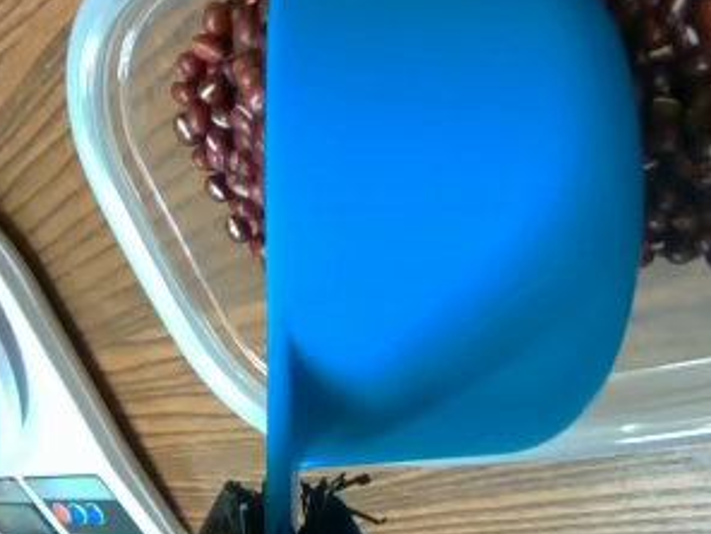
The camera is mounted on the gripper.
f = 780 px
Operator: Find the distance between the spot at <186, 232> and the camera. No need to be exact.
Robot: approximately 18 centimeters
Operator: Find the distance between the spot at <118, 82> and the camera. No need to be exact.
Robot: approximately 16 centimeters
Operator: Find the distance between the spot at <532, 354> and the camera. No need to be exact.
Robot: approximately 10 centimeters
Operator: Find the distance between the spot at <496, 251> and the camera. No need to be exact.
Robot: approximately 10 centimeters
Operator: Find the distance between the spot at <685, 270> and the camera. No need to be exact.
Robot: approximately 19 centimeters
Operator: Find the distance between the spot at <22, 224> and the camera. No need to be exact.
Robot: approximately 31 centimeters
